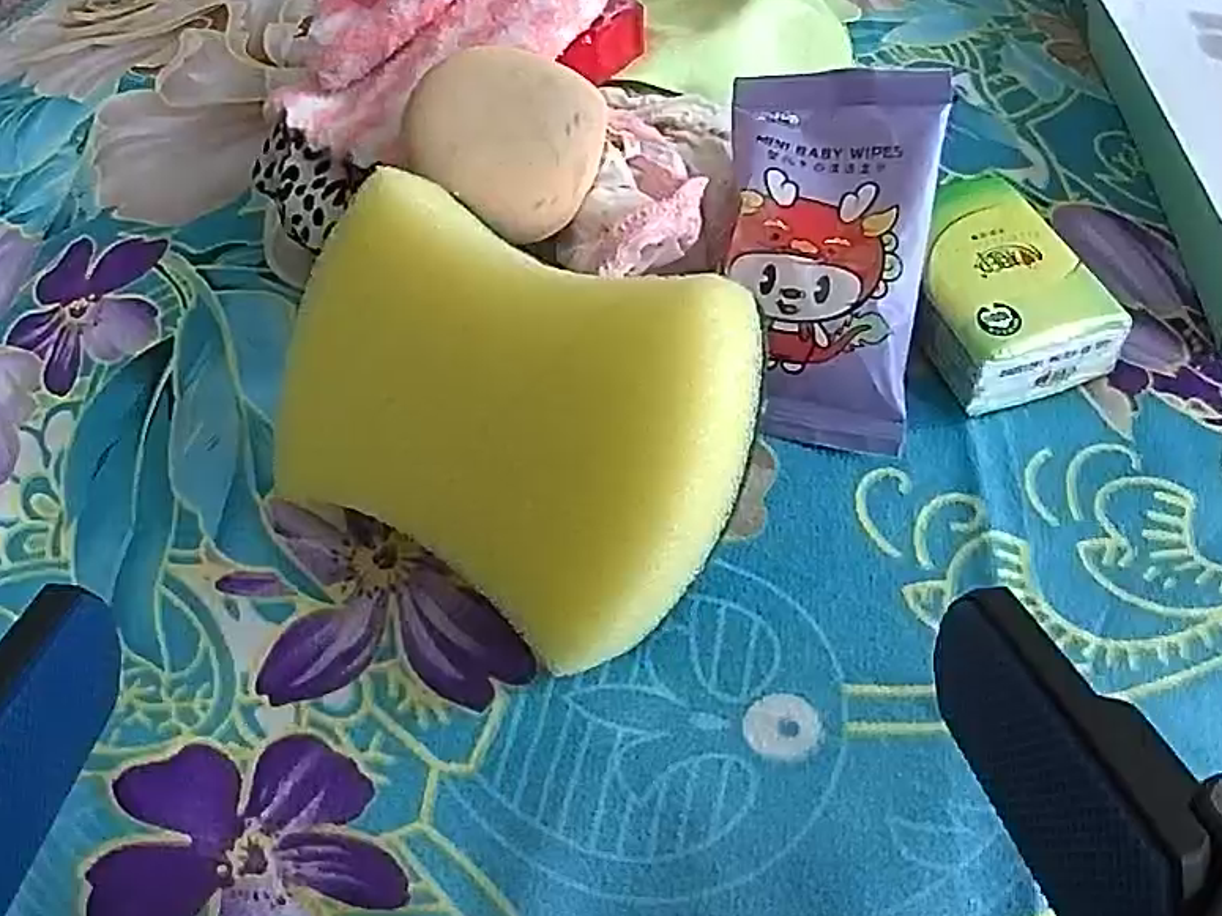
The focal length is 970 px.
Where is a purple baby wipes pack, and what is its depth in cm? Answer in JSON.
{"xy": [831, 260], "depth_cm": 22.3}
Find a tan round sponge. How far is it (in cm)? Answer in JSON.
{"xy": [508, 139], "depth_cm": 22.7}
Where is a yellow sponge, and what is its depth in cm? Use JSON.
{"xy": [508, 410], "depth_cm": 17.8}
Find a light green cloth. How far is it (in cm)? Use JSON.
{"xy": [740, 24], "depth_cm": 28.8}
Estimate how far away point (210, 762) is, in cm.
17.9
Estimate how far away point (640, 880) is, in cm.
14.9
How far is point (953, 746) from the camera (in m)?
0.155
